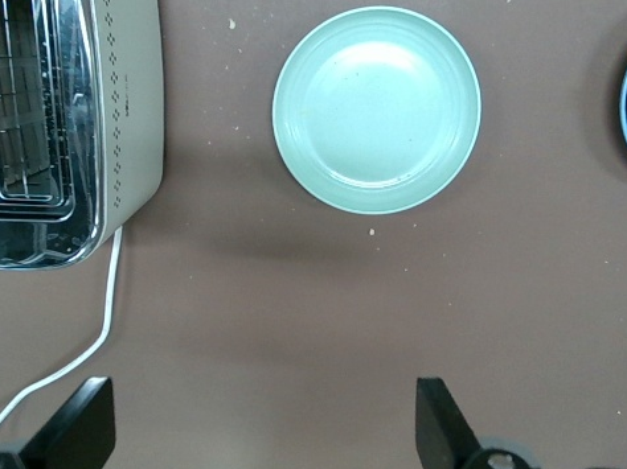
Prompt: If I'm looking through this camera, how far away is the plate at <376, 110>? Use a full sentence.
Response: The plate at <376, 110> appears at a camera distance of 51 cm.

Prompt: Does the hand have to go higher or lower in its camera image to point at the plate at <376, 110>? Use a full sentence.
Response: Aiming the end effector at the plate at <376, 110> requires, in the camera image, a move up.

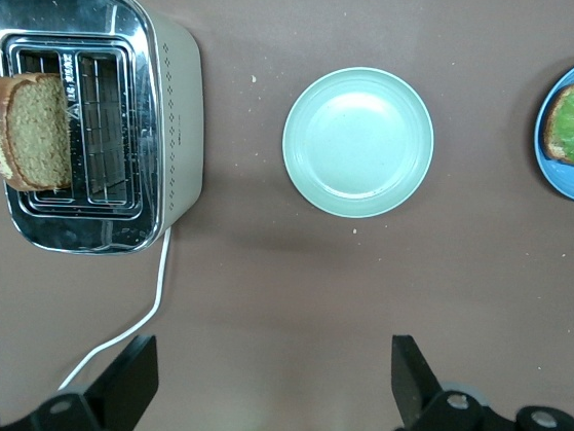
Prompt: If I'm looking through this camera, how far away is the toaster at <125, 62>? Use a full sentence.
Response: The toaster appears at a camera distance of 35 cm.

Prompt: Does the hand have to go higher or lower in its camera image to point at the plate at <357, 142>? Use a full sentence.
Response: Aiming the end effector at the plate at <357, 142> requires, in the camera image, a move up.

